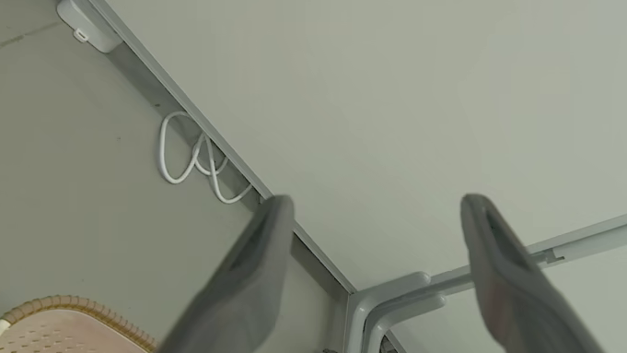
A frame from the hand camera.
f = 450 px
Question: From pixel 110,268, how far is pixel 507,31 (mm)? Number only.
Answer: 627

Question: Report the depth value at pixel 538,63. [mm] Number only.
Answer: 614

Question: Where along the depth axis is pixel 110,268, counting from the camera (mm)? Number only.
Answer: 639

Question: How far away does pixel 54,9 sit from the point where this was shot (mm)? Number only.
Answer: 724

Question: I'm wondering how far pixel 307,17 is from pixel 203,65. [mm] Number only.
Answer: 186

